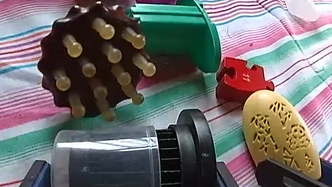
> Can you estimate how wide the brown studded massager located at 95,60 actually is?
In reality, the brown studded massager located at 95,60 is 2.3 in wide.
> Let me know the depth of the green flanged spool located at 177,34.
Relative to the camera, the green flanged spool located at 177,34 sits at a depth of 7.7 in.
